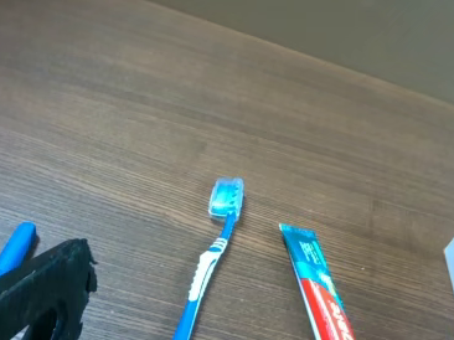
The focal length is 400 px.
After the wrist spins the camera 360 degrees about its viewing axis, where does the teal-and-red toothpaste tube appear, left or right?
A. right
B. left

A.

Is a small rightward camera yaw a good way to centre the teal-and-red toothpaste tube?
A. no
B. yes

B.

